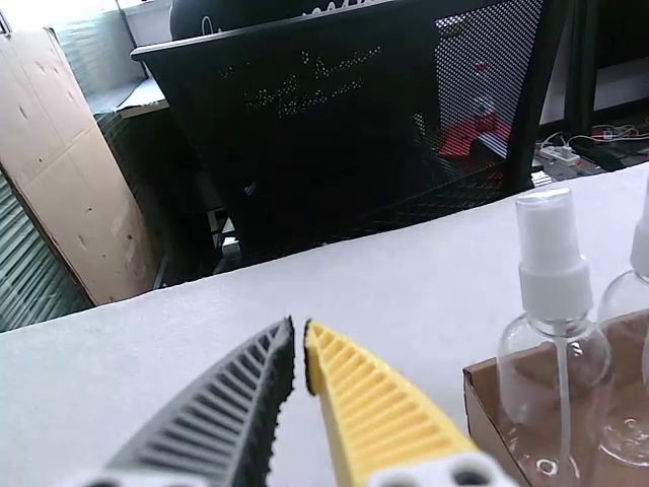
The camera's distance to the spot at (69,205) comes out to 902mm.
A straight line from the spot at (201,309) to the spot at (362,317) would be 141mm long.
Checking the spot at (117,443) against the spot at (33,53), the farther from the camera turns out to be the spot at (33,53).
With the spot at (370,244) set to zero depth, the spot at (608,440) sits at -201mm.
